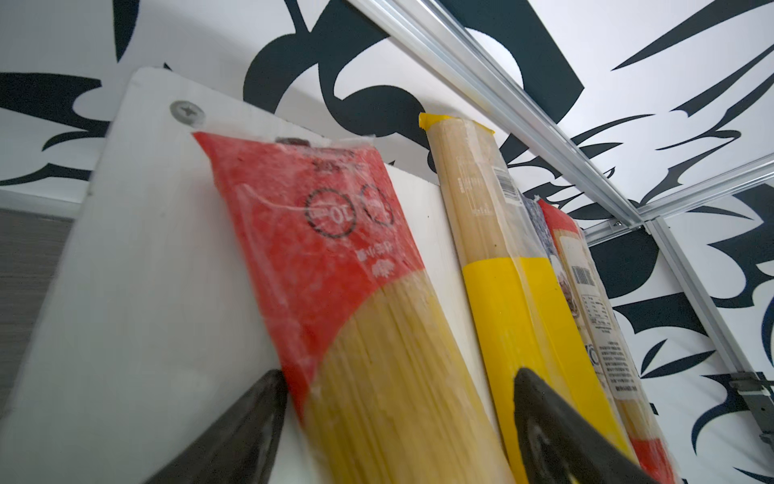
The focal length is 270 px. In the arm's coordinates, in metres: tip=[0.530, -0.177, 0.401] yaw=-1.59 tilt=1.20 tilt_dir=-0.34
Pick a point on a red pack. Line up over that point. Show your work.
Red pack: at (318, 219)
Going straight down, the gripper lands at: (395, 385)
Offset right in the picture ≈ -0.038 m
Offset up in the picture ≈ 0.051 m
Picture right, in the arm's axes = (cos(yaw), sin(yaw)) = (cos(-1.59), sin(-1.59)) = (-0.019, -1.000)
Picture up, in the arm's axes = (-sin(yaw), cos(yaw)) = (1.000, -0.019)
Move = offset right × picture right + offset up × picture up = -0.038 × (-0.019, -1.000) + 0.051 × (1.000, -0.019) = (0.052, 0.037) m
Goal = tip + move = (0.530, -0.177) + (0.052, 0.037) = (0.582, -0.140) m
Distance to move = √(0.052² + 0.037²) = 0.064 m
Already lined up (within 0.02 m)? 0.064 ≥ 0.02, so no
